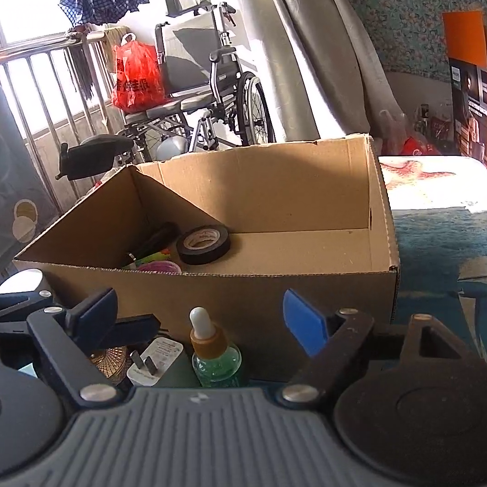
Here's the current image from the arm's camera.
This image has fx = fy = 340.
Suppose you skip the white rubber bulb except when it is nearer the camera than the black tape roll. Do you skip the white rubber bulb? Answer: no
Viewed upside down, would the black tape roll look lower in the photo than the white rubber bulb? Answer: yes
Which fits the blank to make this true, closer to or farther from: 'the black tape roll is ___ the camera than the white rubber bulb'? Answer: farther from
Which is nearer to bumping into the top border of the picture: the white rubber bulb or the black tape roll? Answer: the black tape roll
